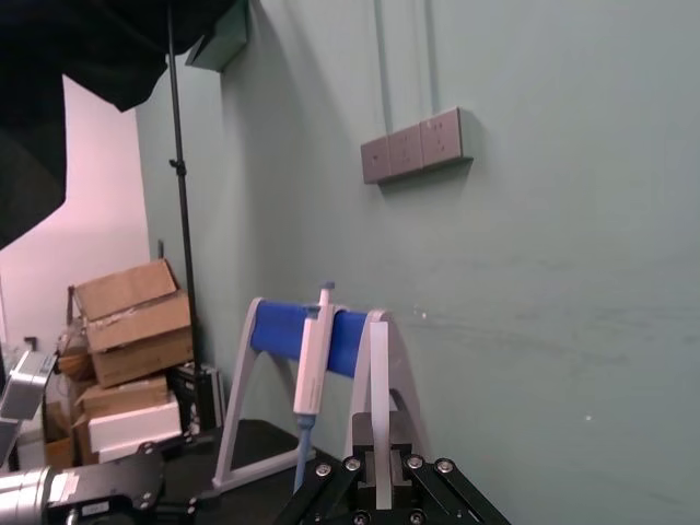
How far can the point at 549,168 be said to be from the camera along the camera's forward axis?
662mm

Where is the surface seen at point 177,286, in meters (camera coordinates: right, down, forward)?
(-0.761, 0.071, 1.852)

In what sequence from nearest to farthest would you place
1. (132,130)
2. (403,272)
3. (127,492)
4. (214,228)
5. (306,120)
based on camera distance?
1. (127,492)
2. (403,272)
3. (306,120)
4. (214,228)
5. (132,130)

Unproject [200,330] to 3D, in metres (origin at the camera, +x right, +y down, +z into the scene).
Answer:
(-0.676, 0.270, 1.892)

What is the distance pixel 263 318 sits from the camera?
2.062ft

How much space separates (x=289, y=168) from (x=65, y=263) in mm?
1634

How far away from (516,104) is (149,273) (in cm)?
154.6

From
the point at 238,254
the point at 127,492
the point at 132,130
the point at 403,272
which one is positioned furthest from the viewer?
the point at 132,130

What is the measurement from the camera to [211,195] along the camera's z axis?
5.512ft

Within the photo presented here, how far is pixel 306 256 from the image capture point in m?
1.198

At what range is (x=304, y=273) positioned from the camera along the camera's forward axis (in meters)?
1.211

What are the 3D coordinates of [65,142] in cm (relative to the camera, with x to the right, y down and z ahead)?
(-77.4, -34.0, 114.2)

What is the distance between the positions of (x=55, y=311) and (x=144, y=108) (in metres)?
1.139

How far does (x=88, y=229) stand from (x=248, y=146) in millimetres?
1360

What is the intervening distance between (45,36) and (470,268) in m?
1.132

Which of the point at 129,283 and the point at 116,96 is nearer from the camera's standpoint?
the point at 116,96

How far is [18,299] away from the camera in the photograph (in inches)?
81.84

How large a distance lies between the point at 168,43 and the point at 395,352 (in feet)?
3.802

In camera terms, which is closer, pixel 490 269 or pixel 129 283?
pixel 490 269

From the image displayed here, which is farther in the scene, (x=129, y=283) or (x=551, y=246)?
(x=129, y=283)

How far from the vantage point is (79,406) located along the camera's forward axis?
161.5cm

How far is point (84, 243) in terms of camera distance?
2.234m

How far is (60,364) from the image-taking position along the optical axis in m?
1.899
